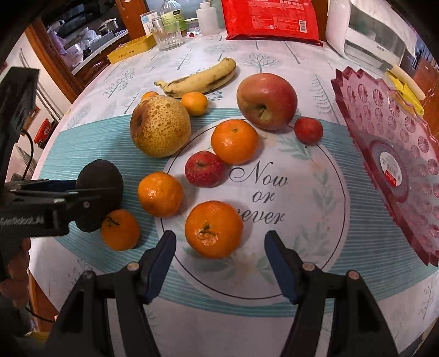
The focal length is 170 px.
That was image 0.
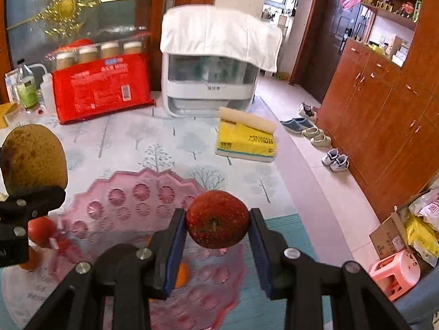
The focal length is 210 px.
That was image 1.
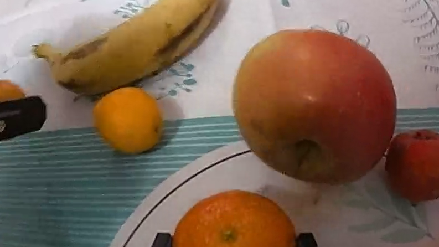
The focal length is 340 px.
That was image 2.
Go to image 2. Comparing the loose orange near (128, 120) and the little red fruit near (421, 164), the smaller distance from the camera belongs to the little red fruit.
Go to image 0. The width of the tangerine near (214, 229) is 44 millimeters.
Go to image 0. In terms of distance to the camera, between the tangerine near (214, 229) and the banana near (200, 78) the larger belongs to the banana.
